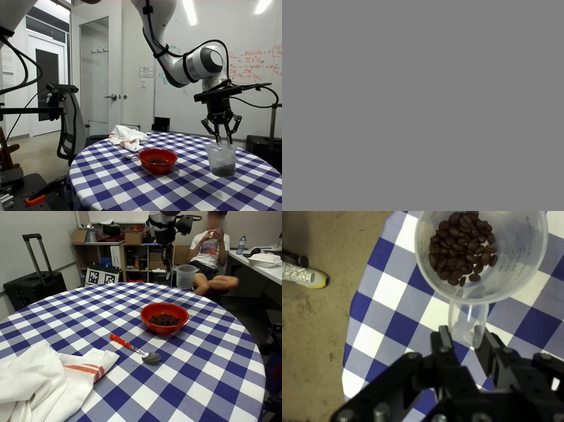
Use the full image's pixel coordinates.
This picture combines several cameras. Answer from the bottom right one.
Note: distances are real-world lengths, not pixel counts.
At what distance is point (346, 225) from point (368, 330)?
3.054ft

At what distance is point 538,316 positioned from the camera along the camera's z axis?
0.278 m

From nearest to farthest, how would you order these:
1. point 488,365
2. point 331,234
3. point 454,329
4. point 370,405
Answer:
1. point 370,405
2. point 488,365
3. point 454,329
4. point 331,234

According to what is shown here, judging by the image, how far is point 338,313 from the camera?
1.187 m

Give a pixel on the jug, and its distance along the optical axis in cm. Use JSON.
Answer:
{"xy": [516, 270], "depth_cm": 15.7}

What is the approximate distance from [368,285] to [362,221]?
877 millimetres

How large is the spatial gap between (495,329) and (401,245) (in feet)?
0.577

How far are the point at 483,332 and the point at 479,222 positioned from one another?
0.304 feet

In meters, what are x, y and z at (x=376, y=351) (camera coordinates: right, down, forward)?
(-0.074, 0.055, 0.343)

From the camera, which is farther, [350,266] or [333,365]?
[333,365]

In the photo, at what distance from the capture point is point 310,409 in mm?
1341

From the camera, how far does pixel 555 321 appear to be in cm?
27.4

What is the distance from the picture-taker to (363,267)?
1.115 m

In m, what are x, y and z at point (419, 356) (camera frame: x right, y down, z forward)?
(-0.002, 0.022, 0.119)

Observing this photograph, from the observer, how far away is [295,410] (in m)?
1.366

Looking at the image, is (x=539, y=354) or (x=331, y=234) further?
(x=331, y=234)

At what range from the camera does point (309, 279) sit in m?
1.058

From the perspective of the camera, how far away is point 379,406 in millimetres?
84
